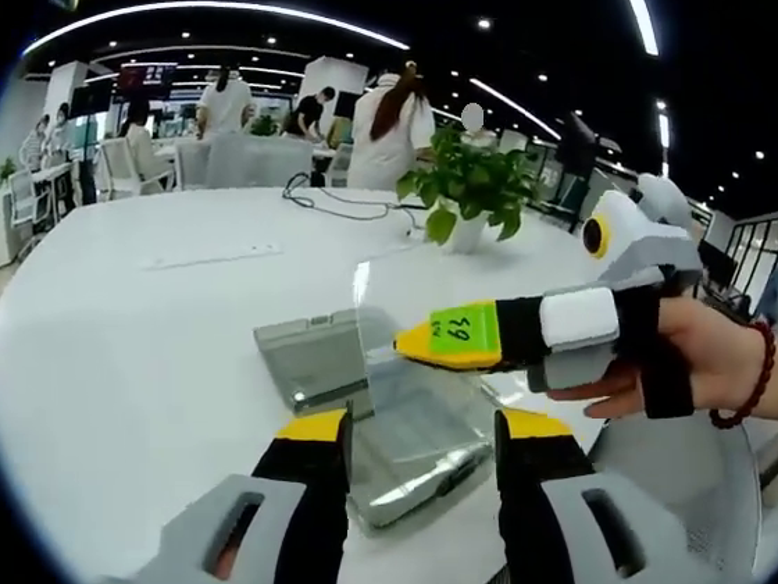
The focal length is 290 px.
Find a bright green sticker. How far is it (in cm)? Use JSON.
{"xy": [464, 330], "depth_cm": 11.7}
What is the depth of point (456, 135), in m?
0.674
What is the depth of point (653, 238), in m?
0.114
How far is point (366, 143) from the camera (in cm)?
140.4
